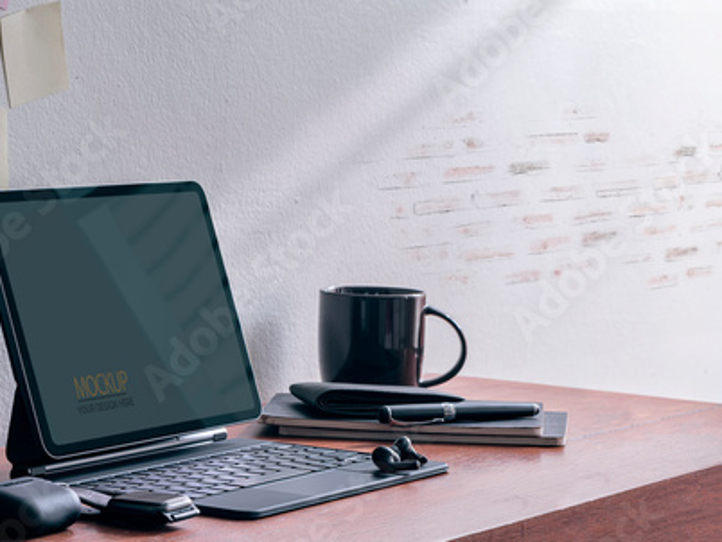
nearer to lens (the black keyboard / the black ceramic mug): The black keyboard.
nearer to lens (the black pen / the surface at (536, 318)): The black pen.
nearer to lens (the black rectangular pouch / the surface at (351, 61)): The black rectangular pouch.
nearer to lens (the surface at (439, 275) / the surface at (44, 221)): The surface at (44, 221).
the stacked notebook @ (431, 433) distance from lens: 1.2 meters.
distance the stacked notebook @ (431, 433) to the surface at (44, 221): 0.3 meters.
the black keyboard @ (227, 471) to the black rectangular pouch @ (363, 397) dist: 0.2 meters.
